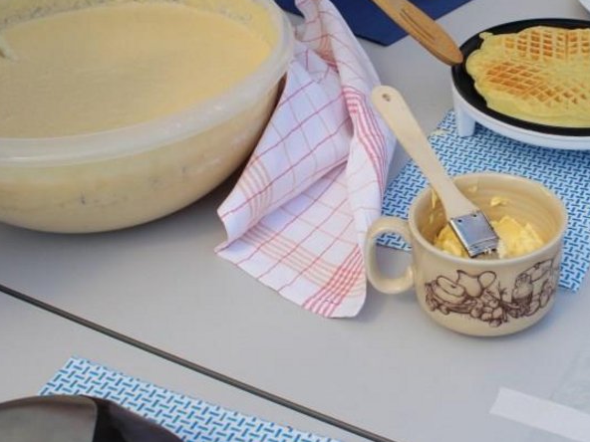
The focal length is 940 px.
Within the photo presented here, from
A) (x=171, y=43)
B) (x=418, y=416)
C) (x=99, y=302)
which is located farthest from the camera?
(x=171, y=43)

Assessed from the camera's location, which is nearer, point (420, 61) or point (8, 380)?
point (8, 380)

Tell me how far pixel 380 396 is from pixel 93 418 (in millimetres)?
245

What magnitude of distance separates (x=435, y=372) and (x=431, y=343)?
0.10ft

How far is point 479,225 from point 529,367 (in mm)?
113

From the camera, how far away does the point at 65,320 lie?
779 mm

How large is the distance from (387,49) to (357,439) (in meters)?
0.57

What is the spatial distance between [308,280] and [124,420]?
0.29m

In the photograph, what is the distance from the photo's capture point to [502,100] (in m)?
0.89

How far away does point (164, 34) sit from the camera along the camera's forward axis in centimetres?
97

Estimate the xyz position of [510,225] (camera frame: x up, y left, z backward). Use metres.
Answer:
(0.00, -0.17, -0.75)

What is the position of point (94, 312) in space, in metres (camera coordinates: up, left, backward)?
(-0.07, 0.16, -0.79)

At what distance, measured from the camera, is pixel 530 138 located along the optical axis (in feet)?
2.83

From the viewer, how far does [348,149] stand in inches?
35.1

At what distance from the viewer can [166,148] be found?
76cm

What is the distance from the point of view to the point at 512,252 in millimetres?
719

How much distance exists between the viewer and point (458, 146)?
36.7 inches

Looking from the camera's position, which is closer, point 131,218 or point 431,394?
point 431,394

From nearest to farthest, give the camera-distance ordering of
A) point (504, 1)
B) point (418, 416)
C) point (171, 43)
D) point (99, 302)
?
1. point (418, 416)
2. point (99, 302)
3. point (171, 43)
4. point (504, 1)

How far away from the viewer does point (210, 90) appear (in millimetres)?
871

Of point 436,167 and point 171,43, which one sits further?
point 171,43

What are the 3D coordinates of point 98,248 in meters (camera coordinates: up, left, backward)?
(-0.02, 0.17, -0.85)

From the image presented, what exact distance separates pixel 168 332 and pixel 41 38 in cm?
38
